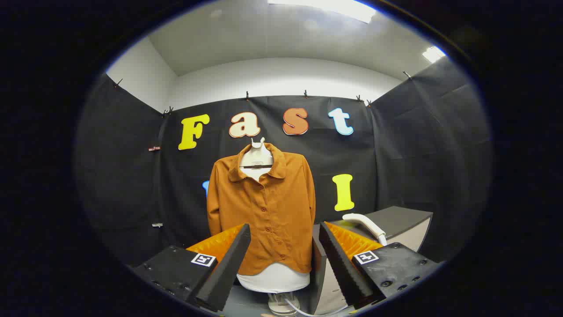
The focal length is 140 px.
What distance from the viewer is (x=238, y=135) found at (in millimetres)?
1008

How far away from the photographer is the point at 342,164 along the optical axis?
3.402ft

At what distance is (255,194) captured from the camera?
1.718ft

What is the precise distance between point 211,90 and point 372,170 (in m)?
1.778

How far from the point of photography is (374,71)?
1489 millimetres

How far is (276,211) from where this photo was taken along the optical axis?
0.509 m

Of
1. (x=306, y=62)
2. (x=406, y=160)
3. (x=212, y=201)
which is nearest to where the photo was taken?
(x=212, y=201)

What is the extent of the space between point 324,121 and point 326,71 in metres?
0.955

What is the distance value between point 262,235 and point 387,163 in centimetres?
112.5

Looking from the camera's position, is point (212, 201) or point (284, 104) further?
point (284, 104)

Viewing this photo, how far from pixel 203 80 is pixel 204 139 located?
1014 millimetres

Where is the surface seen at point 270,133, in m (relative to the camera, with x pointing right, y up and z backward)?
(-0.102, 0.262, -1.029)

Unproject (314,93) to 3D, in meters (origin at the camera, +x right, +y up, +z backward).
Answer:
(0.282, 0.783, -1.195)

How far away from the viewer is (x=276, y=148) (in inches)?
23.22

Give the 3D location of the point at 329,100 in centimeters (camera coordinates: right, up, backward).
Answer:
(40.4, 67.3, -114.3)

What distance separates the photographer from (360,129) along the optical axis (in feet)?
3.576

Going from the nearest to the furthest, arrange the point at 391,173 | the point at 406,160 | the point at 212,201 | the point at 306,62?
the point at 212,201
the point at 406,160
the point at 391,173
the point at 306,62

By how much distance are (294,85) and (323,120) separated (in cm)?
55.8

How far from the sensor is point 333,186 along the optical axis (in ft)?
3.308

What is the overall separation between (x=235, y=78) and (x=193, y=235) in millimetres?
1759

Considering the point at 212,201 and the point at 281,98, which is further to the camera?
the point at 281,98

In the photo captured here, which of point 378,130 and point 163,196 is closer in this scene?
point 163,196

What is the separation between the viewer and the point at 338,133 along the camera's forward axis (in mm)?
1072
